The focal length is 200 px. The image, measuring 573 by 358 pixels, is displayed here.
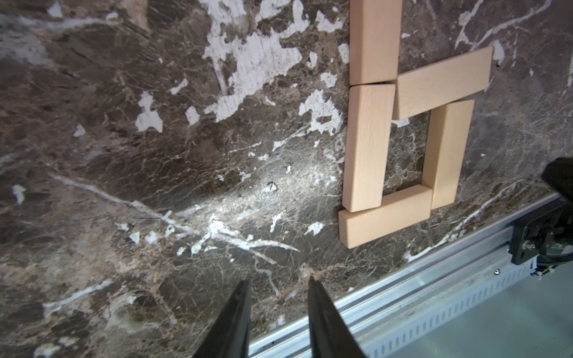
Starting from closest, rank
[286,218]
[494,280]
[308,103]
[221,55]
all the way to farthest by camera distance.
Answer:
[221,55] → [308,103] → [286,218] → [494,280]

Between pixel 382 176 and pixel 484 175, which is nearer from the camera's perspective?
pixel 382 176

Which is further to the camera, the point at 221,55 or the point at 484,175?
the point at 484,175

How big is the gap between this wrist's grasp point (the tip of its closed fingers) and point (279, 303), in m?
0.112

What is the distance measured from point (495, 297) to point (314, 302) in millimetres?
390

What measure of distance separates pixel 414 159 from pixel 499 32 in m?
0.117

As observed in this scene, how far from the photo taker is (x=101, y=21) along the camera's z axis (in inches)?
3.96

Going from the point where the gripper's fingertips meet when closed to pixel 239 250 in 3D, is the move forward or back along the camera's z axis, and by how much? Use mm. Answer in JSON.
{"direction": "forward", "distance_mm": 66}

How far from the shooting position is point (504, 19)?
0.166 m

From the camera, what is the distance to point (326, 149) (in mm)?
157

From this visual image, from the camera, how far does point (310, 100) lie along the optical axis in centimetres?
14.2

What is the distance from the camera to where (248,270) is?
0.554ft

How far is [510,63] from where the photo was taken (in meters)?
0.182

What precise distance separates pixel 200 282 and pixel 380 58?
0.200m

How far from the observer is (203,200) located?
5.56 inches

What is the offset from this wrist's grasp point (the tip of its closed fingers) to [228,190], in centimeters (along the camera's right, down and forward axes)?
(-3.8, -4.3, 4.9)

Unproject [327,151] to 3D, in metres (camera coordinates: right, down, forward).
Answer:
(0.036, -0.020, 0.158)

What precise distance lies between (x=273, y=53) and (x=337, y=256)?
0.169 meters

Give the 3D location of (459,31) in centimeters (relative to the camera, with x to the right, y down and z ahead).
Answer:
(14.1, -10.9, 15.8)

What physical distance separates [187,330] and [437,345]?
0.339m

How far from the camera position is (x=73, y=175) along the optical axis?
0.116 metres

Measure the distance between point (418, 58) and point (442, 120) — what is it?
0.167 feet

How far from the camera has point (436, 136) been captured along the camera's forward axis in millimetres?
174

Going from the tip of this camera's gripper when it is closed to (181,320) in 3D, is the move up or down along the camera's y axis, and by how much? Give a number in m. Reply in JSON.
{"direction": "down", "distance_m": 0.058}

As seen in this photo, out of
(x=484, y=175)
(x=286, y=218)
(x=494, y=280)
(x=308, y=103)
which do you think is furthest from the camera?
(x=494, y=280)

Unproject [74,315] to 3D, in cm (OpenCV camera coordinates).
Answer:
(-14.4, 8.9, 14.0)

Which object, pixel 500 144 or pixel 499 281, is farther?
pixel 499 281
